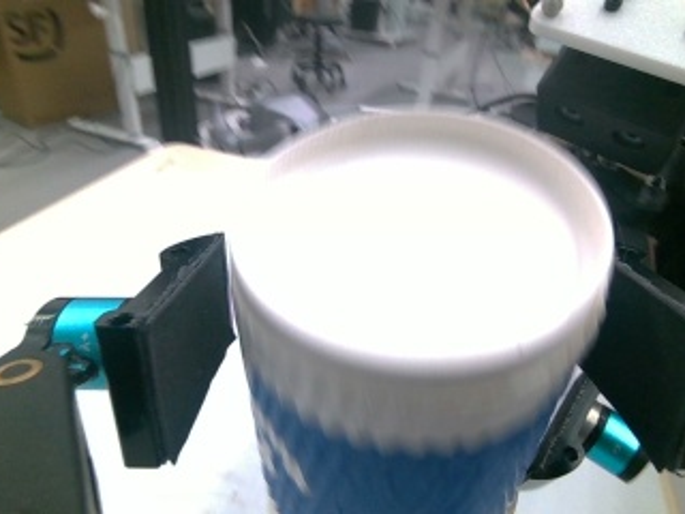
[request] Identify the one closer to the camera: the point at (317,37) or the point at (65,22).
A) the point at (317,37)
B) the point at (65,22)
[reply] B
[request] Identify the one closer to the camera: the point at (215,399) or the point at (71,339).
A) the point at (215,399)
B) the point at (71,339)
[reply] B
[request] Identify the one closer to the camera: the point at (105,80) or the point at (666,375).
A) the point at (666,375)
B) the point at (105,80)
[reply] A
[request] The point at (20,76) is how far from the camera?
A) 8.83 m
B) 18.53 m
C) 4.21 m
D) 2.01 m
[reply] D
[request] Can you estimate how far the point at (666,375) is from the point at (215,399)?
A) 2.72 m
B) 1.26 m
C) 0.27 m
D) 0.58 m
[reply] C
